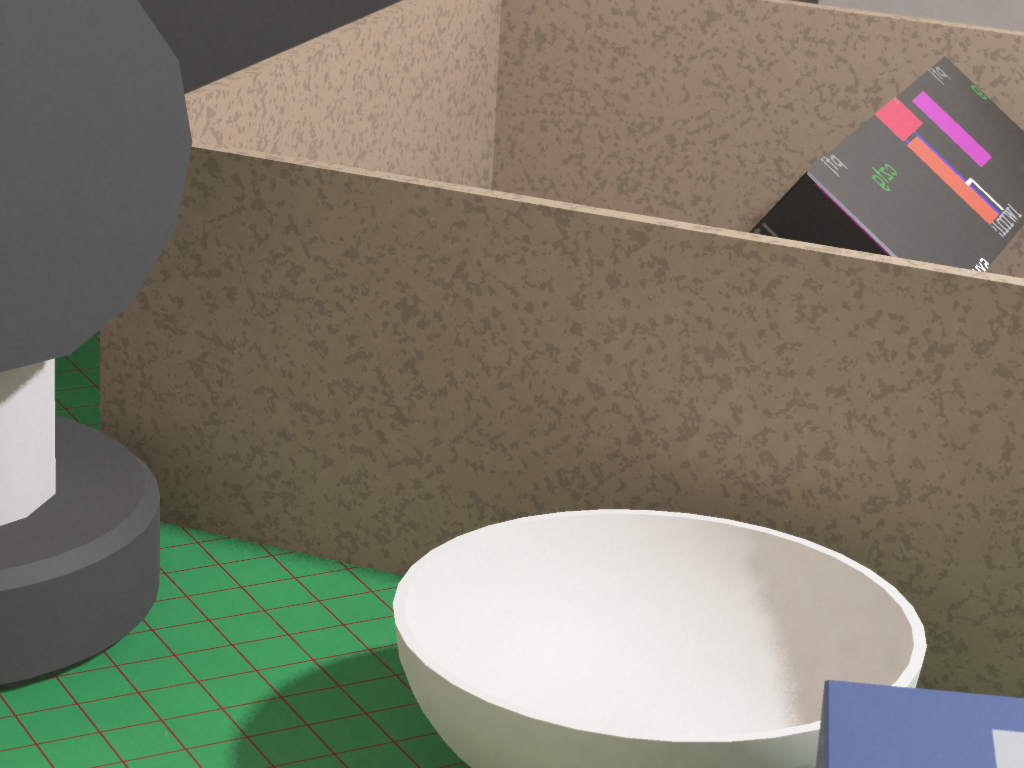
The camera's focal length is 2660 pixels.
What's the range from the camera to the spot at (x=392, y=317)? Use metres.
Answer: The spot at (x=392, y=317) sits about 0.759 m away.
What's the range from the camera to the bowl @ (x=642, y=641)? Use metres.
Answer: The bowl @ (x=642, y=641) sits about 0.717 m away.
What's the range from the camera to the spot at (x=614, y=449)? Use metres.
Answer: The spot at (x=614, y=449) sits about 0.744 m away.
